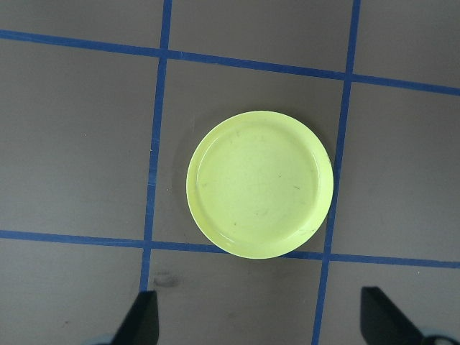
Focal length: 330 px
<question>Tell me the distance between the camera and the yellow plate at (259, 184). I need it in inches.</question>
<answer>17 inches</answer>
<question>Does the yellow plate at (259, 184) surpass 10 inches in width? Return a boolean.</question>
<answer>False</answer>
